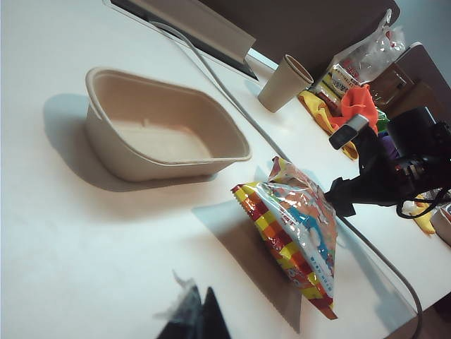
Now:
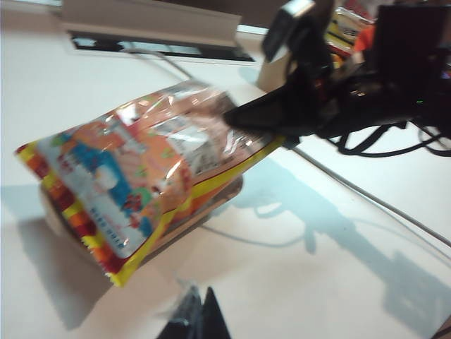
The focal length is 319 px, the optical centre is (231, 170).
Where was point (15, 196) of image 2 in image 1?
[40, 90]
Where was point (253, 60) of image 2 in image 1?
[257, 79]
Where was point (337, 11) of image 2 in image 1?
[334, 66]
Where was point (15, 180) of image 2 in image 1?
[42, 77]
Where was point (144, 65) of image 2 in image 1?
[168, 42]
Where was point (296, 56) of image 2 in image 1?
moved
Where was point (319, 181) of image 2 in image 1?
hidden
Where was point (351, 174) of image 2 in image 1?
hidden
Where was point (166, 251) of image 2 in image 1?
[169, 188]
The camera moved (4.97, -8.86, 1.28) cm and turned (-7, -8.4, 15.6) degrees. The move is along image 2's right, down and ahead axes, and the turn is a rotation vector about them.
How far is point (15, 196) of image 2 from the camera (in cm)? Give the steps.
Match in image 1: (40, 90)
Lens distortion: small
Corrected for the turn = (40, 90) rotated by (7, 8.4, -15.6) degrees = (76, 102)
Shift in y = 102 − 196 = -94 px
Pixels from centre = 102 − 170 = -68 px
Depth = (focal length × move down − pixels from centre × move ahead) / shift = (319 × (-8.86) − (-68) × 1.28) / (-94) = (-2826.34 − (-87.04)) / (-94) = -2739.3 / (-94) = 29.1 cm
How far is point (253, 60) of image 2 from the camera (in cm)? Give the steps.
Match in image 1: (257, 79)
Lens distortion: small
Corrected for the turn = (257, 79) rotated by (7, 8.4, -15.6) degrees = (274, 23)
Shift in y = 23 − 60 = -37 px
Pixels from centre = 23 − 170 = -147 px
Depth = (focal length × move down − pixels from centre × move ahead) / shift = (319 × (-8.86) − (-147) × 1.28) / (-37) = (-2826.34 − (-188.16)) / (-37) = -2638.18 / (-37) = 71.3 cm
